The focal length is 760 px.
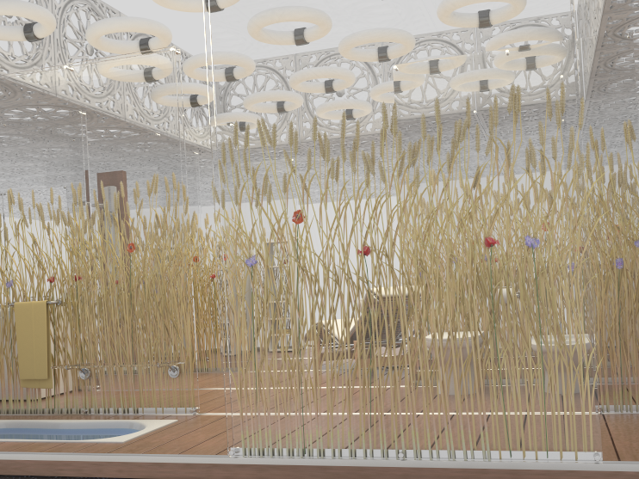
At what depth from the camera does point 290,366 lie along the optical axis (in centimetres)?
378

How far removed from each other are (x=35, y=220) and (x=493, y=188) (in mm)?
3665

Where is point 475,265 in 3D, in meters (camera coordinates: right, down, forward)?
(0.72, 0.12, 3.54)

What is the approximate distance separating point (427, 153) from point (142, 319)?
271cm

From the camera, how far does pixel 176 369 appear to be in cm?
533

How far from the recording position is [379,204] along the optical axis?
3.69 metres

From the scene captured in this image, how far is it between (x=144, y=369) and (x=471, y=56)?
322 centimetres

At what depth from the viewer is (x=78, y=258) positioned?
561 cm

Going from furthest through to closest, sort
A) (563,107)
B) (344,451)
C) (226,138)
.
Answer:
(226,138)
(344,451)
(563,107)

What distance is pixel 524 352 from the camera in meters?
3.46

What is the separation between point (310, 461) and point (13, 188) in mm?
3407

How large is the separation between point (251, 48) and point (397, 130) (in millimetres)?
879

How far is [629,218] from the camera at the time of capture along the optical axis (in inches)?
178

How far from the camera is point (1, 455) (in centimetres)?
429

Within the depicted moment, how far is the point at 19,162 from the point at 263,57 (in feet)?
9.09

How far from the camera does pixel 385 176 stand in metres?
3.68

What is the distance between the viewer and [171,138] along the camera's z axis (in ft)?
17.8

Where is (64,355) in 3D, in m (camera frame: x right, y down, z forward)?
(-1.90, 0.86, 5.61)

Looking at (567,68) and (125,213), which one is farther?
(125,213)

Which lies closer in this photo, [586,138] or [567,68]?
[567,68]

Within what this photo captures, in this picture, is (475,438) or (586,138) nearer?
(475,438)

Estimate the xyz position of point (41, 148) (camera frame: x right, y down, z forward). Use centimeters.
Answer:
(-208, -68, 574)

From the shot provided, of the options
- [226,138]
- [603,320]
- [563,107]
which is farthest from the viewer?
[603,320]
